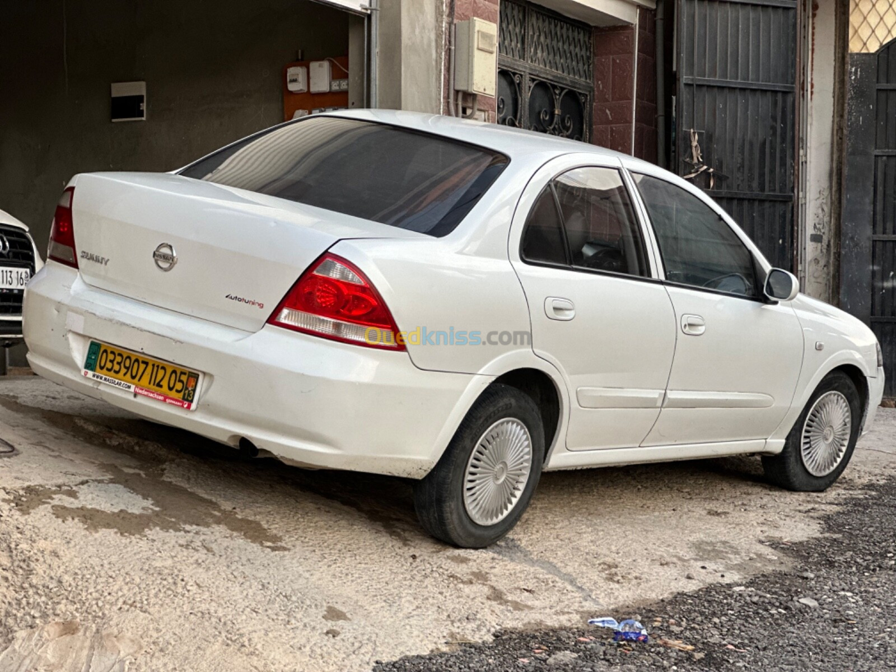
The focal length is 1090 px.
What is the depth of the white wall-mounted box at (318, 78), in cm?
868.0
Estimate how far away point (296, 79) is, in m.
8.844
